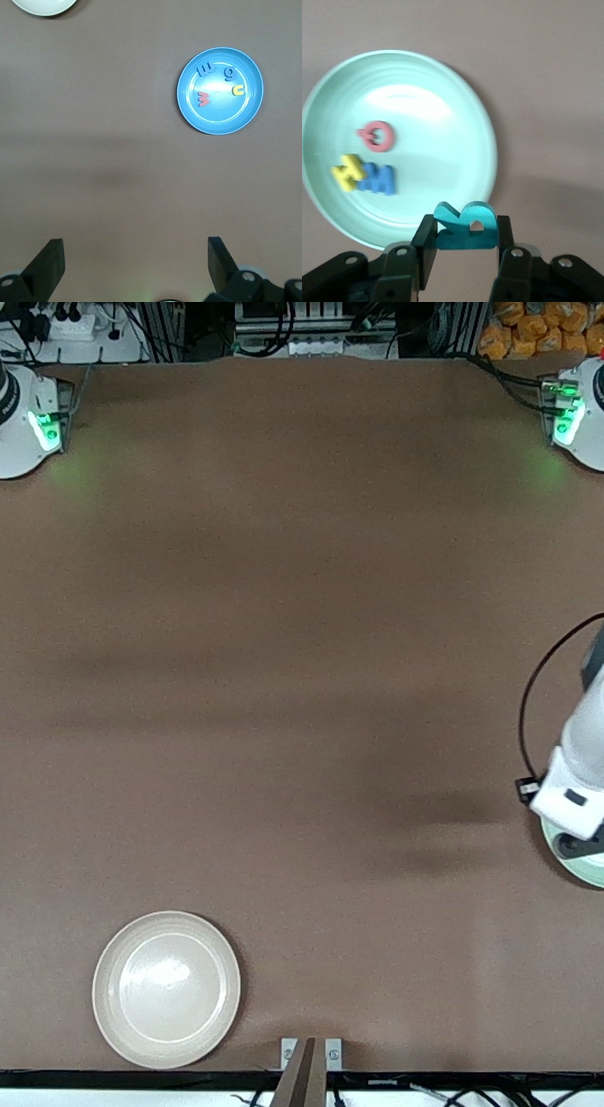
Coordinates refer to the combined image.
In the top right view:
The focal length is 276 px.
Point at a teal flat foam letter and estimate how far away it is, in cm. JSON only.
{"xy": [463, 225], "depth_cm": 14.6}
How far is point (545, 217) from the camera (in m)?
0.282
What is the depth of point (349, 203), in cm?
29.4
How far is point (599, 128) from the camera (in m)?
0.265
